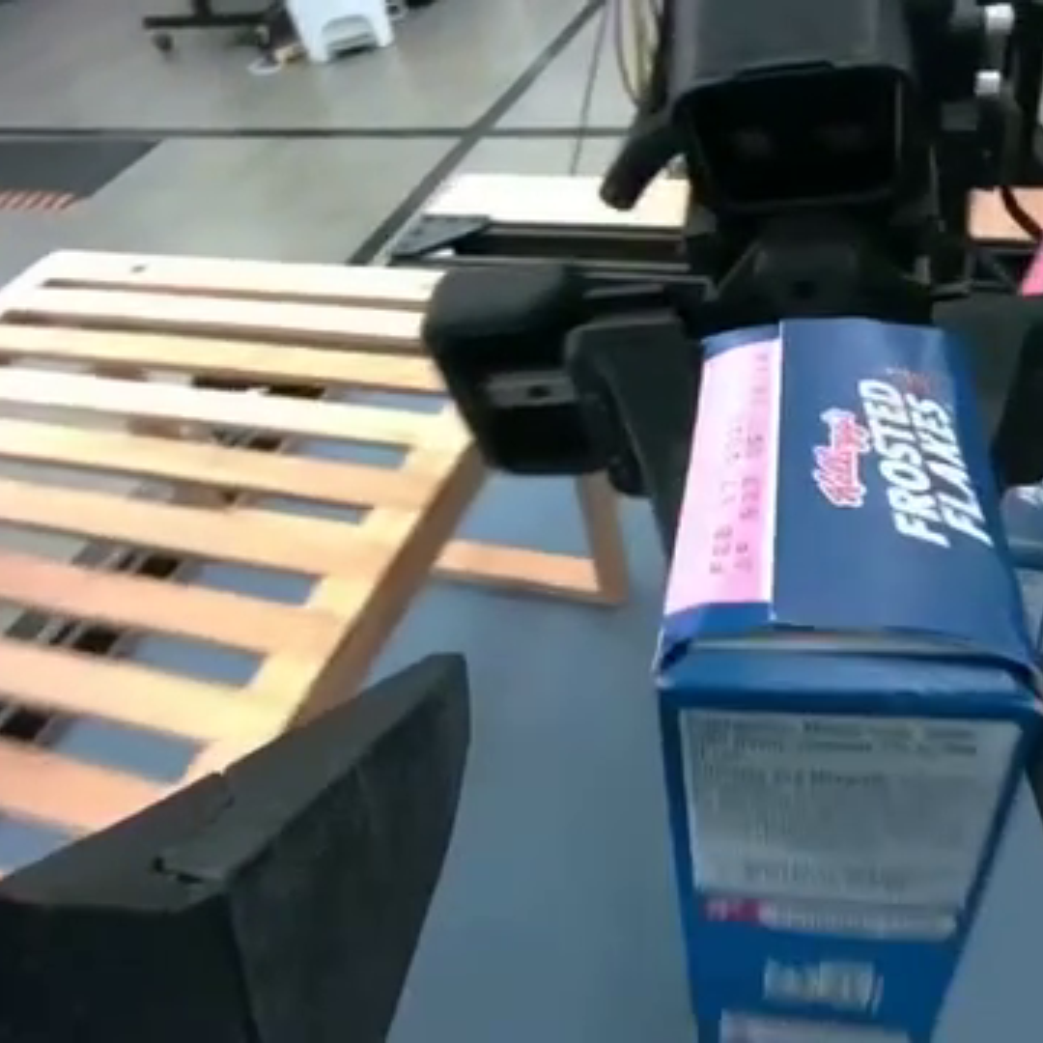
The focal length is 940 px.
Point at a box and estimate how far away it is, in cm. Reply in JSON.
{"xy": [856, 714], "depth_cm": 10.2}
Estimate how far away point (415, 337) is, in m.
0.329
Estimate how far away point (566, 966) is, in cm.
33.7
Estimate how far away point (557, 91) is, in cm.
308.3
